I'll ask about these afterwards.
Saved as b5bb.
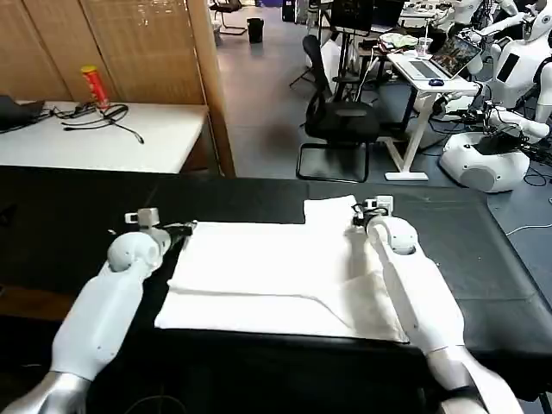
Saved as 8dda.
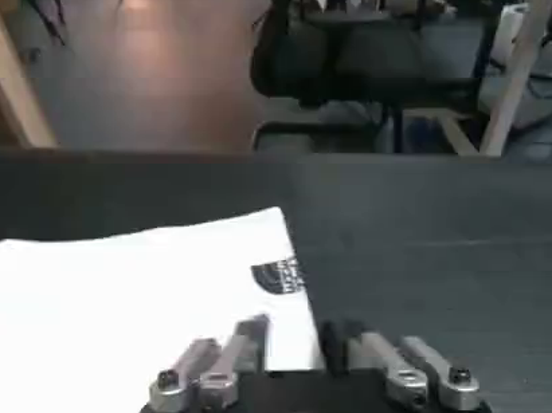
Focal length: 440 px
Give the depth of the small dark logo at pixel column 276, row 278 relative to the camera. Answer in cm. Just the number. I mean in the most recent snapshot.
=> 23.7
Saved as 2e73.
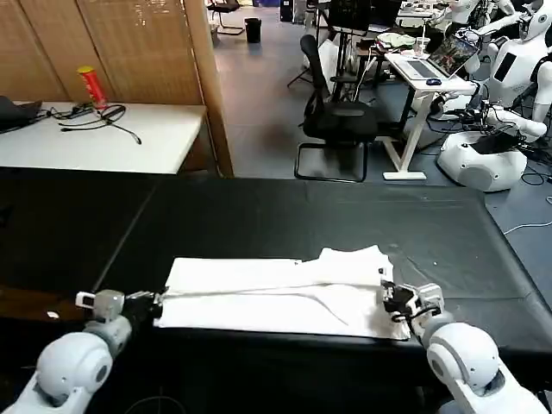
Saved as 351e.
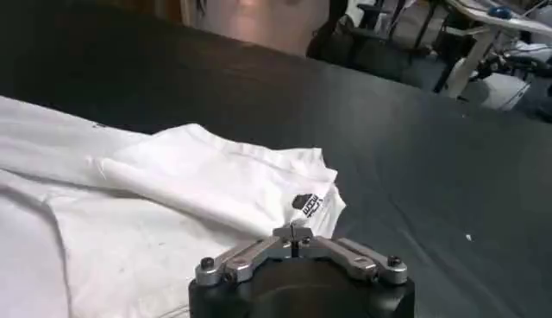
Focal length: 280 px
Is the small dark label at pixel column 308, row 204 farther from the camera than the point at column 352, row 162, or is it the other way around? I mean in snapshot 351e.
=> point at column 352, row 162
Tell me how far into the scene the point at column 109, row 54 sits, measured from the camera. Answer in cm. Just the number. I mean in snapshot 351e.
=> 45.8
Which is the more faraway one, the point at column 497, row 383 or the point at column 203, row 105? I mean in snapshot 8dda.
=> point at column 203, row 105
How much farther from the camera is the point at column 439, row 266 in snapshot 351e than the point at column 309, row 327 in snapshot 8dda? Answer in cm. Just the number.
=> 4.3
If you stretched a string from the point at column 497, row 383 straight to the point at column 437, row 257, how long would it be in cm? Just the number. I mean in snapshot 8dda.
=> 7.8
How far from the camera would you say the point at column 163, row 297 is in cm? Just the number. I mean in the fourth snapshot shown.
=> 19.5
